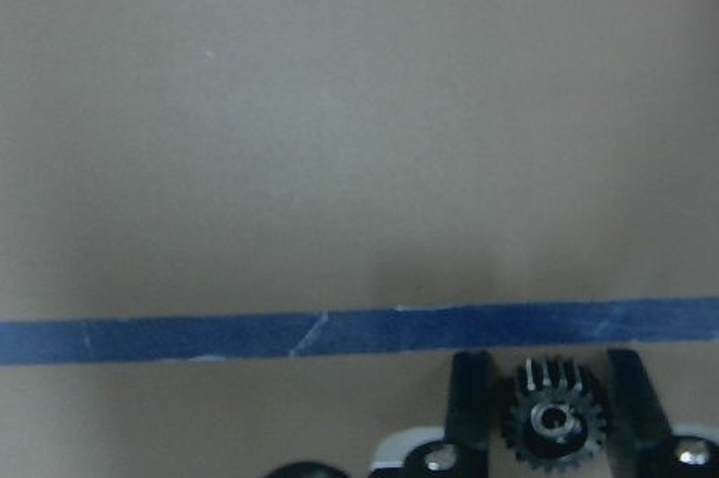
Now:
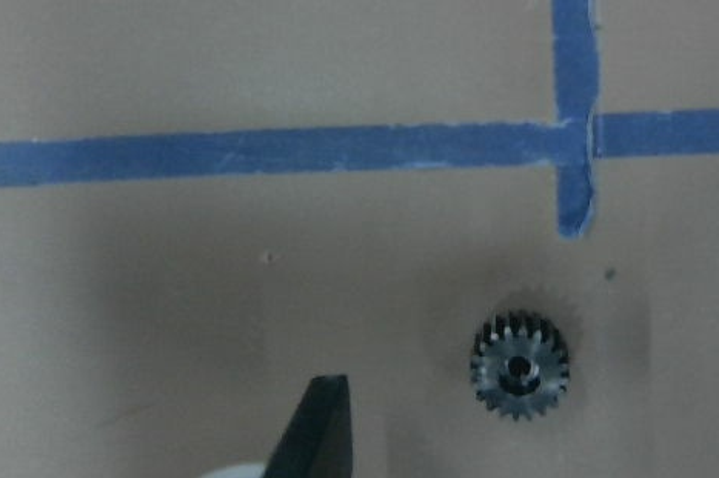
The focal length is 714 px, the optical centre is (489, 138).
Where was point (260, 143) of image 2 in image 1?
[638, 313]
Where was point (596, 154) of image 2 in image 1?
out of view
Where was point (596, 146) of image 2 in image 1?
out of view
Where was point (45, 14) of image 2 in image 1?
[421, 181]
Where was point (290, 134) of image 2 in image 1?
[670, 304]
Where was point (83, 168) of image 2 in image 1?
[449, 336]
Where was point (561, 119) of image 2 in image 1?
out of view
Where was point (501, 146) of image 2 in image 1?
out of view
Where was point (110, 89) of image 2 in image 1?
[484, 257]
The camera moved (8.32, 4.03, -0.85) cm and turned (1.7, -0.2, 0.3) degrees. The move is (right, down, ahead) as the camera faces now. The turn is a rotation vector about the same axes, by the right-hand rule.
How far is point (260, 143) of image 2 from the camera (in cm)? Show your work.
Match in image 1: (638, 313)
Lens distortion: small
Without the rotation = (638, 313) rotated by (-1.7, 0.2, -0.3) degrees = (643, 335)
Parallax in x = 643 - 260 = 383 px
Pixels from centre = 643 - 489 = 154 px
Depth = (focal length · move right - pixels from centre · move ahead) / parallax = (714 · 8.32 - 154 · (-0.85)) / 383 = (5940.48 - (-130.9)) / 383 = 6071.38 / 383 = 15.9 cm
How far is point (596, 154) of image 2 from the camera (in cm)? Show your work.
Match in image 1: out of view, so can't triangulate
Depth ≈ 15.8 cm
